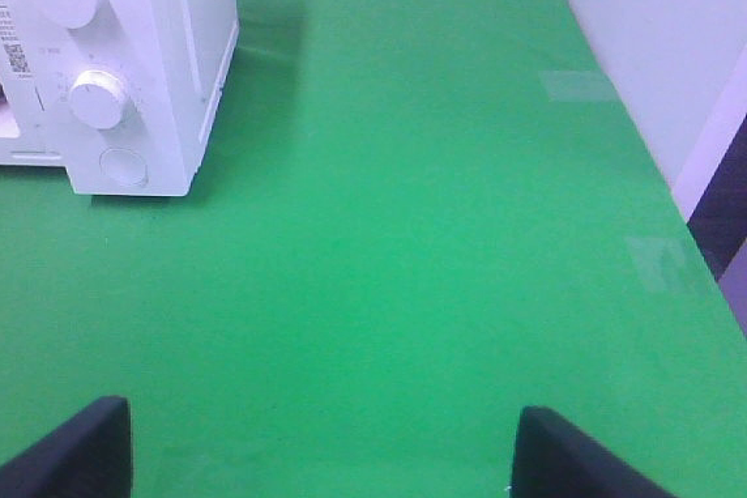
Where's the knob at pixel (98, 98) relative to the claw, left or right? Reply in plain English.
To reach the knob at pixel (98, 98), the hand has to go left.

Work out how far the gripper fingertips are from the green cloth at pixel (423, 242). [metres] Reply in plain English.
Measured from the fingertips, the green cloth at pixel (423, 242) is 0.396m away.

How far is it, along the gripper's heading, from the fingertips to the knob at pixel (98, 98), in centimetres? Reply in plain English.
The along-axis distance from the fingertips to the knob at pixel (98, 98) works out to 35.4cm.

